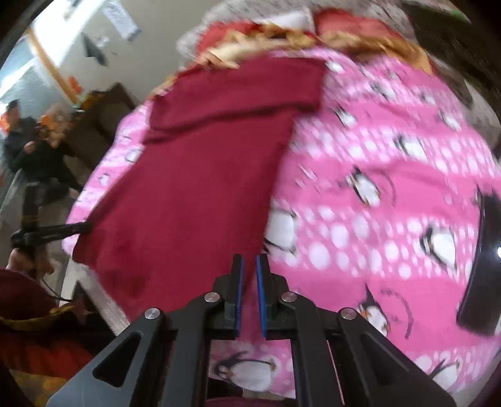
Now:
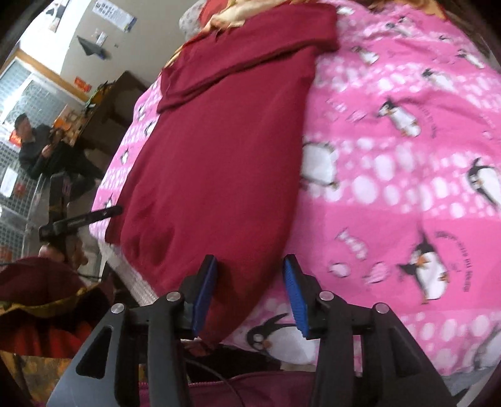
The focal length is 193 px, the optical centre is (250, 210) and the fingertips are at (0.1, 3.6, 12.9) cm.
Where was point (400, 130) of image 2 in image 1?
[363, 199]
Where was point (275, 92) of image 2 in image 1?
[253, 152]
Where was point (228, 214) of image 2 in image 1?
[200, 267]
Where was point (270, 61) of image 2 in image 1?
[254, 115]
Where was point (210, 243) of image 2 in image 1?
[184, 288]
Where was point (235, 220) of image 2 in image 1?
[206, 273]
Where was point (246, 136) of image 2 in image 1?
[222, 193]
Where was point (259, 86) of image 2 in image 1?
[240, 141]
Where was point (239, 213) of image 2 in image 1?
[210, 268]
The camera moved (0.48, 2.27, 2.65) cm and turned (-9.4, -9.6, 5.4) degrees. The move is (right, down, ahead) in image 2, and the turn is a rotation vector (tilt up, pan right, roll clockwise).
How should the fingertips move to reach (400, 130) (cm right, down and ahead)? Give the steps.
In image 1: (363, 199)
Lens distortion: too large to triangulate
Depth ≈ 12.1 cm
Right of the camera ≈ 13.2 cm
Down from the camera ≈ -7.1 cm
Offset = (right, down, depth) − fingertips = (13.2, -7.1, 12.1) − (0.1, 3.6, 12.9) = (13.1, -10.7, -0.8) cm
Would closing now pinch that exact spot? no
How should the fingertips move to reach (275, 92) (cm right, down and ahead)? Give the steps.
In image 1: (253, 152)
Lens distortion: too large to triangulate
Depth ≈ 18.5 cm
Right of the camera ≈ 2.7 cm
Down from the camera ≈ -13.1 cm
Offset = (right, down, depth) − fingertips = (2.7, -13.1, 18.5) − (0.1, 3.6, 12.9) = (2.6, -16.7, 5.6) cm
Would closing now pinch that exact spot? no
